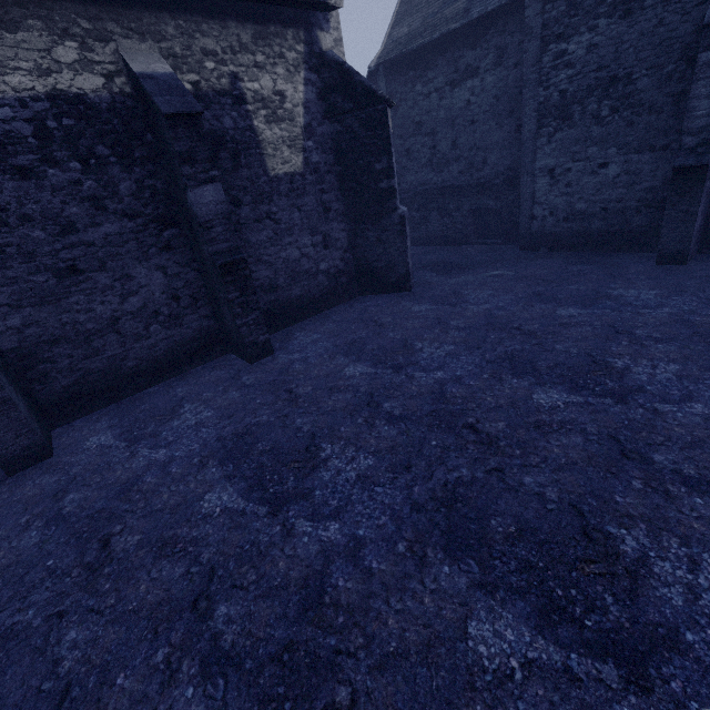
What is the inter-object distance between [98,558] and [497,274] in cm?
1086

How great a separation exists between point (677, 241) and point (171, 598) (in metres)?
12.0

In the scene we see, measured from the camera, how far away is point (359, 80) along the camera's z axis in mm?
8477

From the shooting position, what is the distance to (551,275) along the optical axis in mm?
9719

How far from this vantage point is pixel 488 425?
15.7 feet

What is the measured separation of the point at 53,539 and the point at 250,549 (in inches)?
105

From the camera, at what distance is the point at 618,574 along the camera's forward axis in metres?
2.92

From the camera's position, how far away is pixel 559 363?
5.83m

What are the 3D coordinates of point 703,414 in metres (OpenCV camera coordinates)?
(4.23, 0.72, 4.30)

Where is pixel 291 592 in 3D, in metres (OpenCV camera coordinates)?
(-0.59, 2.18, 3.26)

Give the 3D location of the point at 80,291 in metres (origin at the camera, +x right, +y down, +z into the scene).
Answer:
(-5.13, -1.19, 6.63)

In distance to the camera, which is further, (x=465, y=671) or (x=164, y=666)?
(x=164, y=666)

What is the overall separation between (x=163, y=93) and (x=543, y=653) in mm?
8839

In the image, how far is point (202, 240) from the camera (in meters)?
7.01

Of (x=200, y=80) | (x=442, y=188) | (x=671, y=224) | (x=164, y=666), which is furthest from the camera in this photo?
(x=442, y=188)

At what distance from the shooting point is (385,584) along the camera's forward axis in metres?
3.18

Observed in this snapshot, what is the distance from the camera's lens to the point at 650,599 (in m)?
2.73

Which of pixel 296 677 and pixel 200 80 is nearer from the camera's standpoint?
pixel 296 677

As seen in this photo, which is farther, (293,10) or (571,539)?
(293,10)

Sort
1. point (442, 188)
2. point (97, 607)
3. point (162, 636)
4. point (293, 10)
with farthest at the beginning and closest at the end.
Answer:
point (442, 188)
point (293, 10)
point (97, 607)
point (162, 636)

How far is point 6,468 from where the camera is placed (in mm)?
5645

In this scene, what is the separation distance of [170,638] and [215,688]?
0.67 metres

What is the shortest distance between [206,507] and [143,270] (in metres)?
5.21
